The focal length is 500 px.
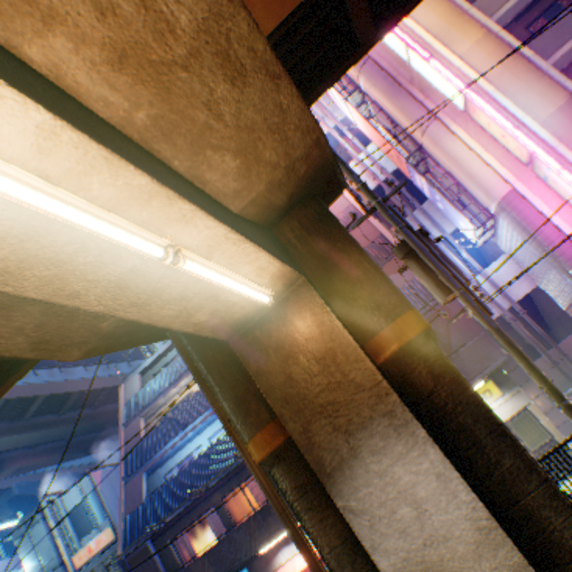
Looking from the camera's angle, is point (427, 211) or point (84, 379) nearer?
point (427, 211)

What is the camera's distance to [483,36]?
2102cm

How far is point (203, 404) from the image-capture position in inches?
953

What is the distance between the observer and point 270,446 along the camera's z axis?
7278mm

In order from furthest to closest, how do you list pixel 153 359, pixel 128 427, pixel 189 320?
pixel 153 359, pixel 128 427, pixel 189 320

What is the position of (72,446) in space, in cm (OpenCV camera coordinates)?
(-2164, 1635, 5075)

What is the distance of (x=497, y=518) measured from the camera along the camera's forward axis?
6010 millimetres

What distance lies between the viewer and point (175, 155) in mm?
4868

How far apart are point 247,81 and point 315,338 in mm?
3608

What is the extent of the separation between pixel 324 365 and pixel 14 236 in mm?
4323

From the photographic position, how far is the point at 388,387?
649 centimetres

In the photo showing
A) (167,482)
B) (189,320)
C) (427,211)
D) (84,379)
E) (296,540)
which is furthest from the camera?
(84,379)

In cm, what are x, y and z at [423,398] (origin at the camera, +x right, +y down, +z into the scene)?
(185, 152, 667)

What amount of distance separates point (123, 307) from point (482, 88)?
19714 mm

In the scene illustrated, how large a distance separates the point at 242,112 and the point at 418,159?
20063 millimetres

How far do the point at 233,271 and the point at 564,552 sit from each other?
5.09 m

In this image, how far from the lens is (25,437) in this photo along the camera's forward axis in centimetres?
4240

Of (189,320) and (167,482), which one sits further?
(167,482)

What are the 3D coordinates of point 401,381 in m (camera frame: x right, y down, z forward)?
(1.59, 1.31, 6.82)

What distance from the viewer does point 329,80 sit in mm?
8935

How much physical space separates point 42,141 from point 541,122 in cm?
2062

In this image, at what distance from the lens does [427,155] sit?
879 inches

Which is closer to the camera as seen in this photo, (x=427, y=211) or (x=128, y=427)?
(x=427, y=211)
